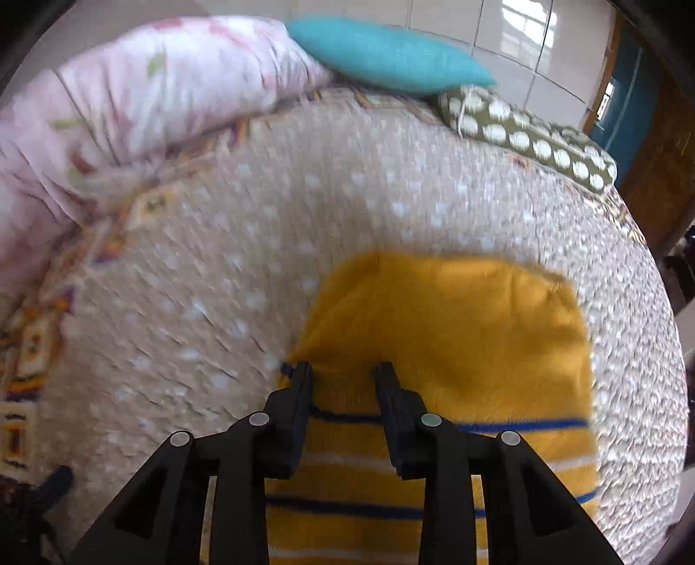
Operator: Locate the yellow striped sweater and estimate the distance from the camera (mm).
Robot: <456, 348>, 132 mm
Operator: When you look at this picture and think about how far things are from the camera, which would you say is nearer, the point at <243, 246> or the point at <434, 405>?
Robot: the point at <434, 405>
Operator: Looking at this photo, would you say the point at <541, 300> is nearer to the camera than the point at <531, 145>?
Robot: yes
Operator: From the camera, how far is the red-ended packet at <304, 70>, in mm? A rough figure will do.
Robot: I don't see a red-ended packet.
